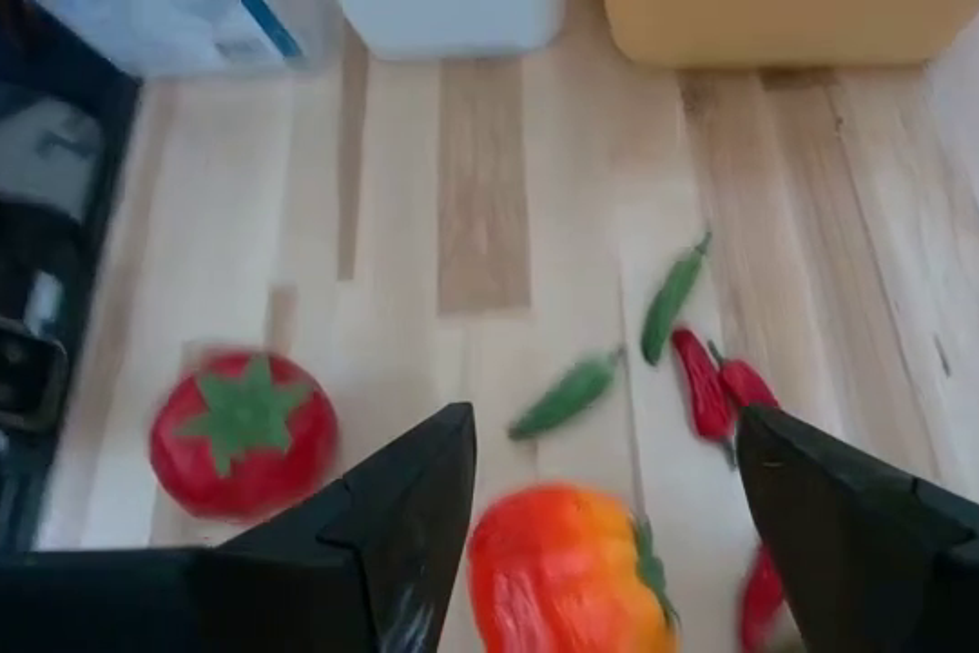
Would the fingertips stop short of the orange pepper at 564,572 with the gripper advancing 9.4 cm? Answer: no
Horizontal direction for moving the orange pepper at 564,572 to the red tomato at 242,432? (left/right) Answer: left
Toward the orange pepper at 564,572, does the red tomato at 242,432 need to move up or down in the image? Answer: down
